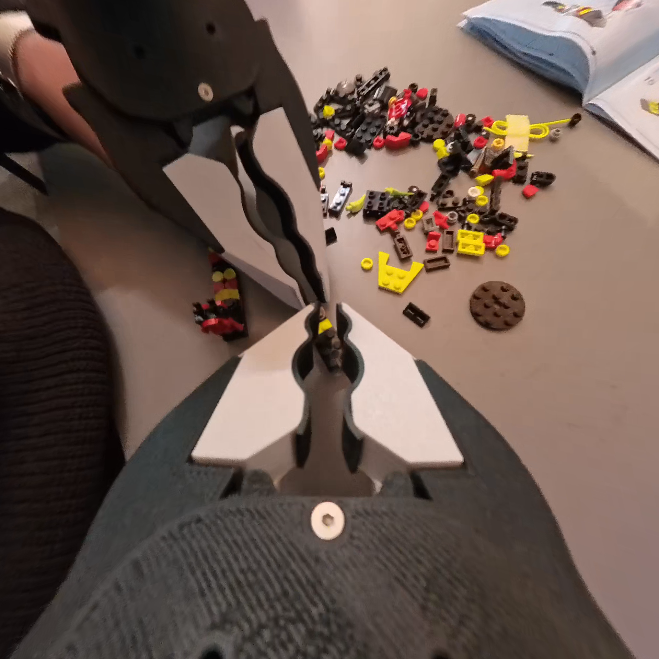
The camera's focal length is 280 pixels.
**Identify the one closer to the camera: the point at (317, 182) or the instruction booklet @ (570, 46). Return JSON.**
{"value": "point at (317, 182)"}

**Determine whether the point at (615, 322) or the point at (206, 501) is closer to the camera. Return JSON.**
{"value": "point at (206, 501)"}

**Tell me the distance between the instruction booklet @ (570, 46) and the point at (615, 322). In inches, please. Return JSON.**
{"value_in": 7.9}

